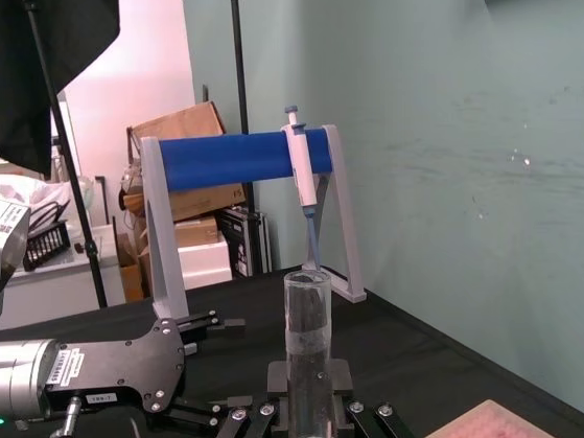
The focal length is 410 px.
Say how far the test tube located at <307, 358> is from the spot at pixel <133, 224>. (in feet)
Roughly 7.4 ft.
Estimate depth: the spot at pixel <139, 219>. (in feet)
Roughly 7.0 ft.
Can you tell me whether the test tube located at <307, 358> or the spot at pixel <133, 224> is closer to the camera?
The test tube located at <307, 358>.
Distance between the spot at pixel <285, 233> and the spot at pixel <134, 138> please
(in feet)
Roughly 2.5 ft.
I'd like the distance from the camera to the spot at pixel <134, 138>. (in feet)
Roughly 5.6 ft.
Roughly how much farther back than the spot at pixel <285, 233> is the spot at pixel <183, 73> (feet)?
Roughly 2.9 ft.
What distance is there between the spot at pixel <139, 219> and the spot at pixel <98, 327> (feet)?
Roughly 5.3 ft.
